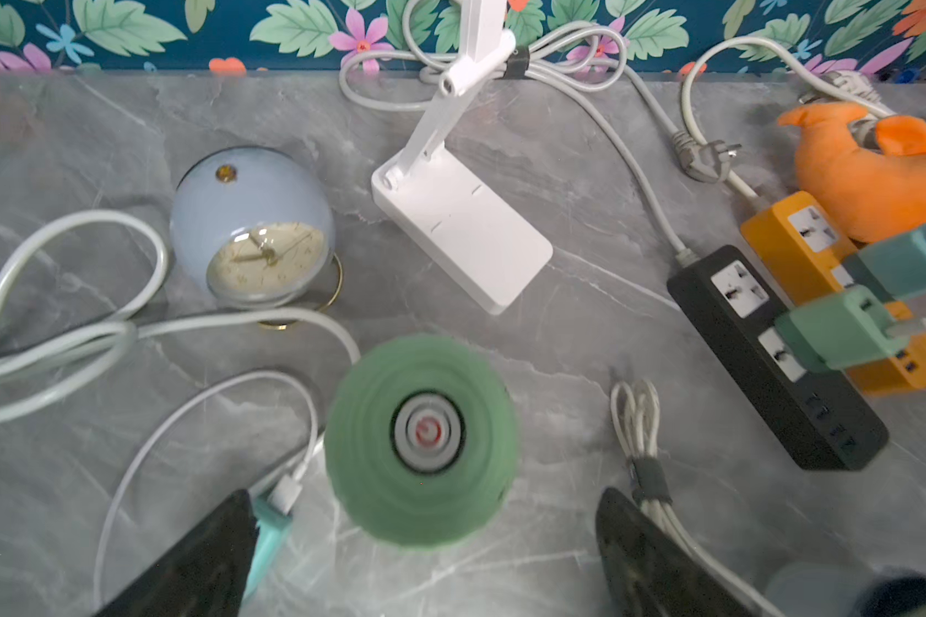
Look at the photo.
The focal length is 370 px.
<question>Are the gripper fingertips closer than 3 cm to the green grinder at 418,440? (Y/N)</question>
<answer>N.</answer>
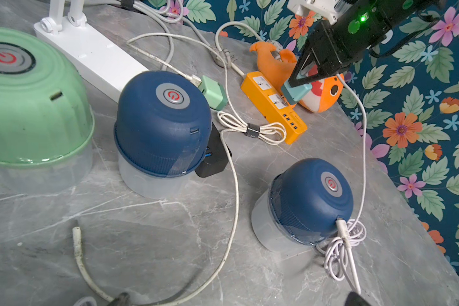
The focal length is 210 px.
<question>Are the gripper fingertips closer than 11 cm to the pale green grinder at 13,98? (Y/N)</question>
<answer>N.</answer>
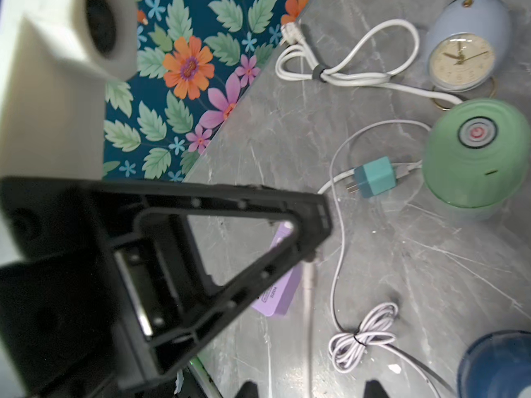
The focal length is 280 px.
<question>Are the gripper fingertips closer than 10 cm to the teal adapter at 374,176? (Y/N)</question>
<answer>N.</answer>
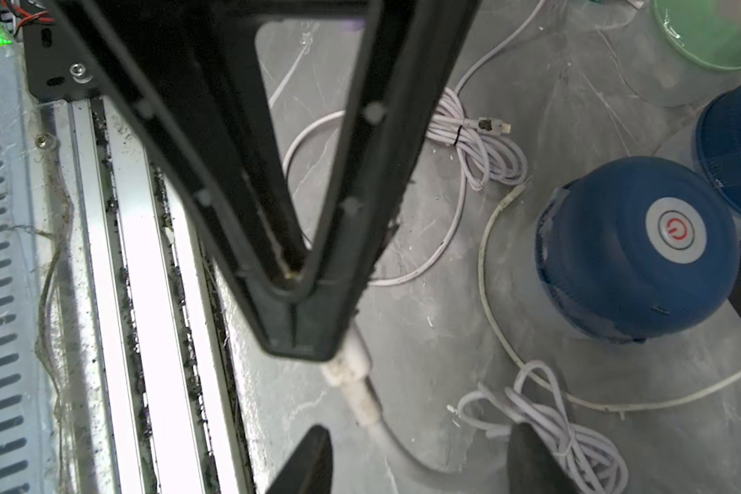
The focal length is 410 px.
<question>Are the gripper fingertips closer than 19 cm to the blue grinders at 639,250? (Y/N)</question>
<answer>Y.</answer>
